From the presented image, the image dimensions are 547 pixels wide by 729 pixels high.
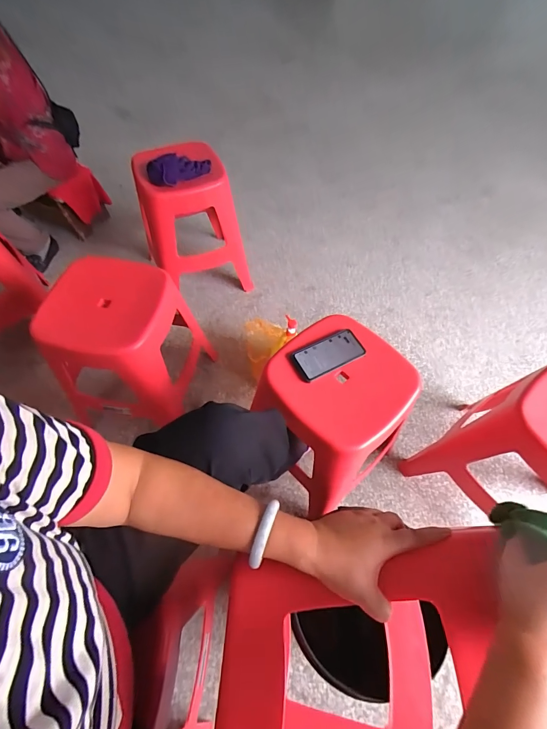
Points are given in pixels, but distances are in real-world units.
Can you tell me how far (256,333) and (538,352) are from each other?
43.18 inches

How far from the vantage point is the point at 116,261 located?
2.987ft

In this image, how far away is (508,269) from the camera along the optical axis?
5.079 feet

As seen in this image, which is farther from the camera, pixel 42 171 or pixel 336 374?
pixel 42 171

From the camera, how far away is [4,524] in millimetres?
228

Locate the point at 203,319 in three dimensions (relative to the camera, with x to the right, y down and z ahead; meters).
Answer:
(-0.280, -0.181, 1.386)

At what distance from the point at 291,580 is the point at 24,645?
267mm

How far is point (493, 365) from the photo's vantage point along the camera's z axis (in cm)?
131.5

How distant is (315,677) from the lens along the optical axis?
83.9 centimetres

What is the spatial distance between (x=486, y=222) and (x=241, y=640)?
1887 mm

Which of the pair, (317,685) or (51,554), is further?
(317,685)

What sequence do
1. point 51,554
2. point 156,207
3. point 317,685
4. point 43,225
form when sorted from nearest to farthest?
point 51,554
point 317,685
point 156,207
point 43,225

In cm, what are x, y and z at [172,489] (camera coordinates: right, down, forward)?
(-11.1, 13.8, 38.2)

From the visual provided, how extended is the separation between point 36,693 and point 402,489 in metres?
1.042

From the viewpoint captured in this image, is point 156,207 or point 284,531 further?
point 156,207

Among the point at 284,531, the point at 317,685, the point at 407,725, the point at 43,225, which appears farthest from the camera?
the point at 43,225

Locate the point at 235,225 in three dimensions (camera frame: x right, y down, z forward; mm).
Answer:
(-139, -509, 1270)

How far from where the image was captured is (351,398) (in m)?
0.763

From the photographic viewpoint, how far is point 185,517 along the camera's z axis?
1.237 feet

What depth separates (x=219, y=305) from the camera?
1.520 meters

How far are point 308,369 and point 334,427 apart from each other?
150 mm

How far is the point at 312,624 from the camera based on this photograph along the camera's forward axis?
0.863 metres

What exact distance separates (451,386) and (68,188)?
170.8 centimetres
